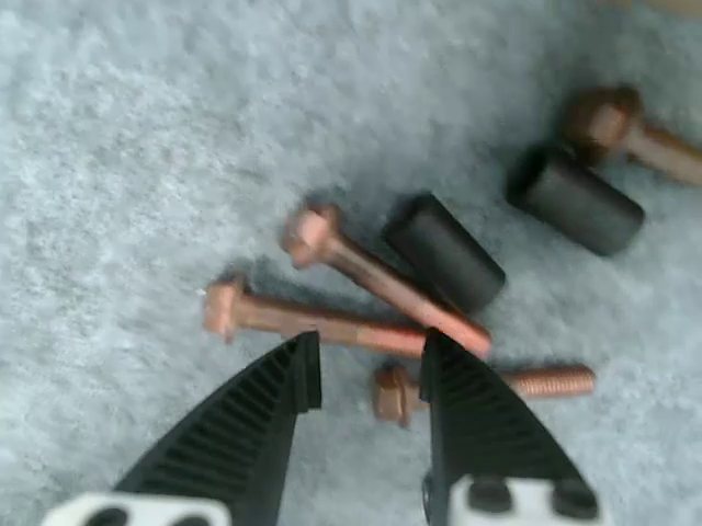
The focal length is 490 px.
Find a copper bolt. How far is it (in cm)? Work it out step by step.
Pixel: (233, 309)
Endpoints: (205, 308), (392, 323)
Size in pixels = sqrt((392 - 205)**2 + (323 - 308)**2) = 188 px
Actual size ~ 5.6 cm
Depth = focal length * actual size / size in pixels = 490 * 5.6 / 188 = 14.6 cm
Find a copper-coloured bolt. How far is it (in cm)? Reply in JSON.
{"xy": [313, 240], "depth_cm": 12.9}
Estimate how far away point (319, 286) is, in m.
0.152
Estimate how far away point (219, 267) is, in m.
0.148
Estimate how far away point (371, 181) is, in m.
0.141
